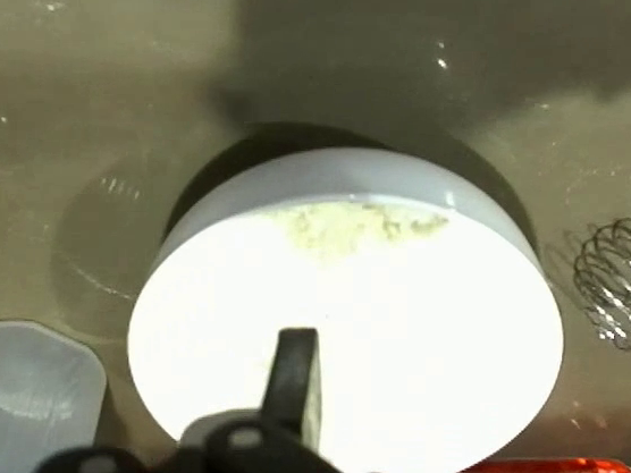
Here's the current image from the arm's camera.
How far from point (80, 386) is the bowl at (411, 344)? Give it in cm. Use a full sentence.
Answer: A straight line from the bowl at (411, 344) to point (80, 386) would be 17.5 centimeters long.
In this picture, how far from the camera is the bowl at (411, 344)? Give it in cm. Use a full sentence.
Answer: The camera sees the bowl at (411, 344) at a depth of 30.9 centimeters.
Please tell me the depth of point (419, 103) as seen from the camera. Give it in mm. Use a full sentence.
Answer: In camera coordinates, point (419, 103) has a depth of 324 millimeters.
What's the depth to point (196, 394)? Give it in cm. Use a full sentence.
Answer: The depth of point (196, 394) is 32.5 centimeters.
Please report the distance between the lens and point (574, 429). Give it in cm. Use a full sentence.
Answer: The range from the camera to point (574, 429) is 44.2 centimeters.
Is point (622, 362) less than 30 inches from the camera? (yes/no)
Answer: Yes.
